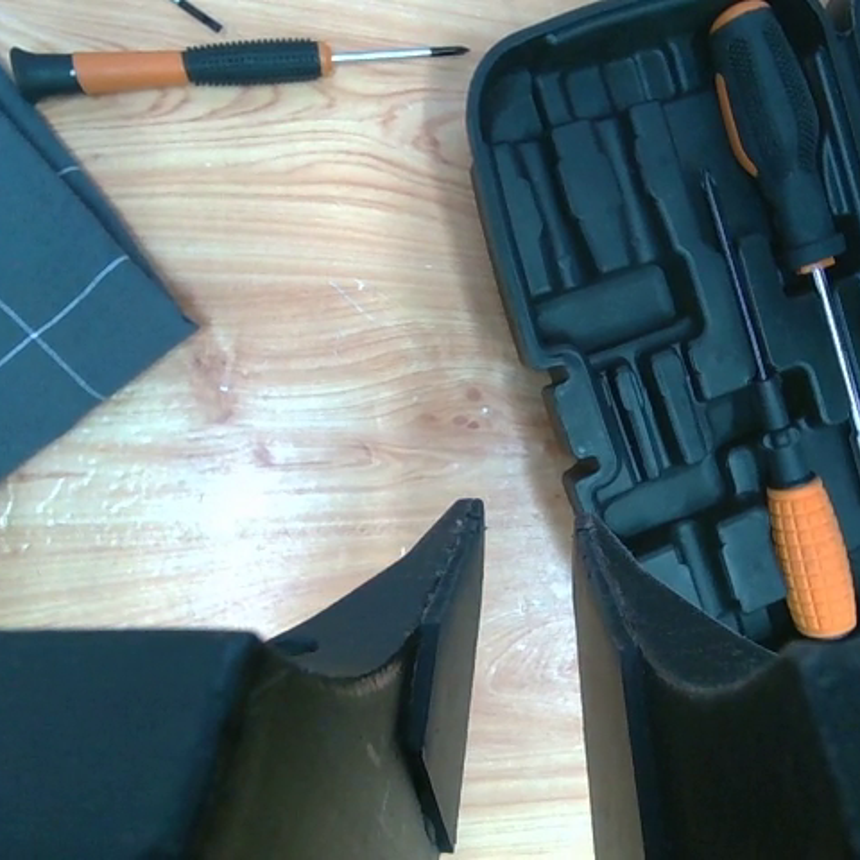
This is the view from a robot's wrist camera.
> If the arm must grab whichever item is horizontally nearer the right edge of the image, which does it take, the big screwdriver at 762,88 or the thin screwdriver at 273,61?
the big screwdriver
> With the camera looking straight north, which compass direction, east or west, leads from the thin screwdriver at 273,61 toward the big screwdriver at 762,88?
east
